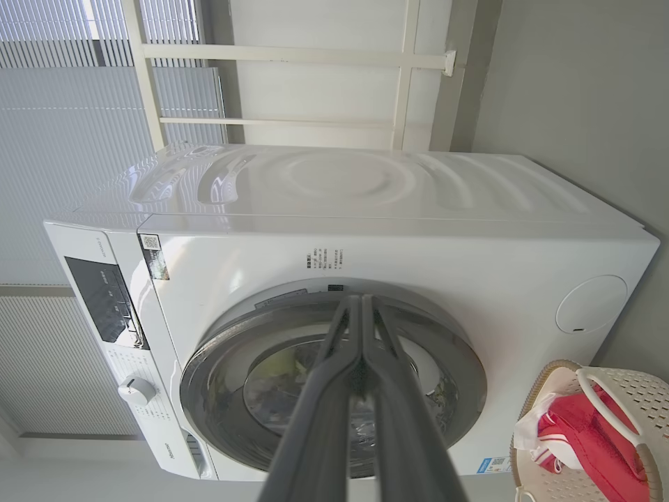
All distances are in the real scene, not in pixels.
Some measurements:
### How far do you reckon the spot at (95, 29) is from the spot at (300, 44)?
600mm

### Depth estimate for the spot at (95, 29), please.
995mm

### Depth of the spot at (300, 44) from the viewer?
999mm

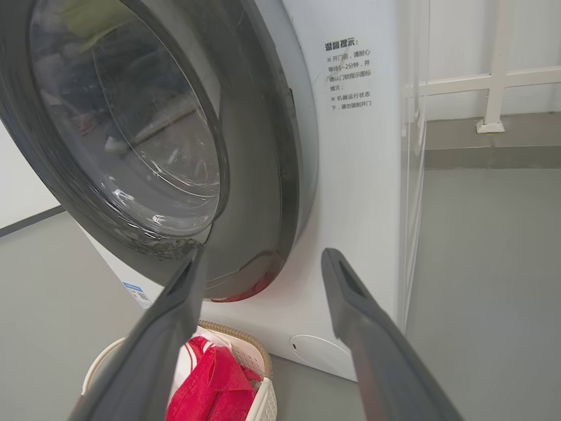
### How far do you reckon the spot at (277, 164) is from the spot at (265, 359)?
300mm

### Depth estimate for the spot at (277, 164), please.
206mm

### Depth of the spot at (4, 192) from the viewer?
1188mm

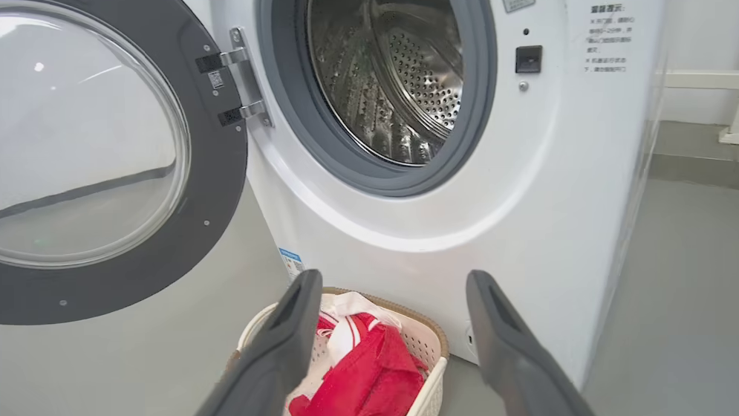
### How far do you reckon the spot at (256, 38) is from the spot at (16, 177)?
311mm

### Depth estimate for the spot at (578, 88), please.
276mm

### Depth of the spot at (21, 84) from the viewer?
368mm

